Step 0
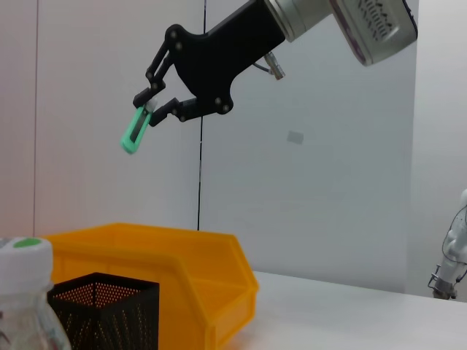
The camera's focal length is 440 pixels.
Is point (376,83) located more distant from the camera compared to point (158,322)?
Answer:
Yes
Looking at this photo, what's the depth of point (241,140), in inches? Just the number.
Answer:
34.4
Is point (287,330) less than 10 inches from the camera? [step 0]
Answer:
No
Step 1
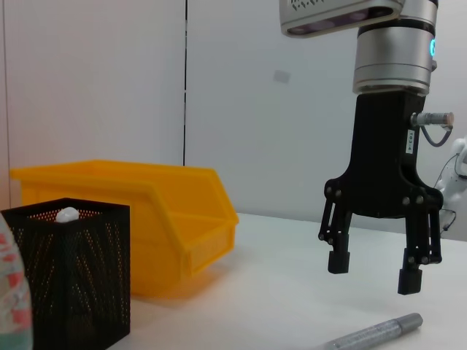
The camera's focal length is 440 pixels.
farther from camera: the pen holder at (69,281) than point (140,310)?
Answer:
No
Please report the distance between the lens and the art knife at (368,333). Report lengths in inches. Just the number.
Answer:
14.4
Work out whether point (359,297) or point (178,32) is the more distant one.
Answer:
point (178,32)
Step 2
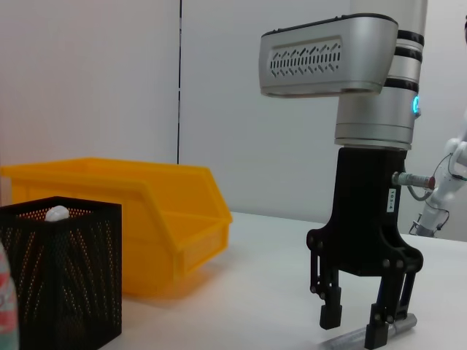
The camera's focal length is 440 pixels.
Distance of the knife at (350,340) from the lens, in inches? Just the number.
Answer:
13.9
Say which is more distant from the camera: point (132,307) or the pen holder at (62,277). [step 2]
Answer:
point (132,307)
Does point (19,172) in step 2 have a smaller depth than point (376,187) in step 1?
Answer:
No
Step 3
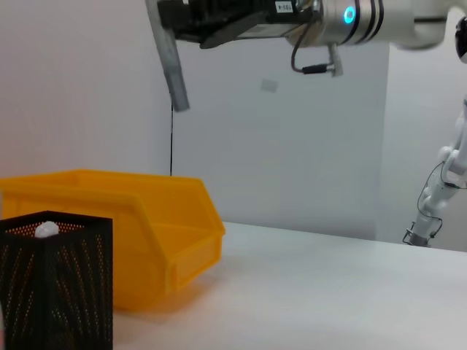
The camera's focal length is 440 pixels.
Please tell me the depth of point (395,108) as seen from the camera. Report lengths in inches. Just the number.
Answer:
92.5
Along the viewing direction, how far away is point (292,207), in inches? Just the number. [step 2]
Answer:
32.6
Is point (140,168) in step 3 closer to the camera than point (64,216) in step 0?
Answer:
No
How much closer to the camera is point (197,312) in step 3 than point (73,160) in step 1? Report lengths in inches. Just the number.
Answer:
7.6
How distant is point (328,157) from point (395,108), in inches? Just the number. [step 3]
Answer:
68.5
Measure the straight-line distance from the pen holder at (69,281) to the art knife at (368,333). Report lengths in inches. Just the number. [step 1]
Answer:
9.4
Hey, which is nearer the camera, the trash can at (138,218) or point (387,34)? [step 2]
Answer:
point (387,34)
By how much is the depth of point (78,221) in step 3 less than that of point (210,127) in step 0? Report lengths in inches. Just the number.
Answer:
20.9
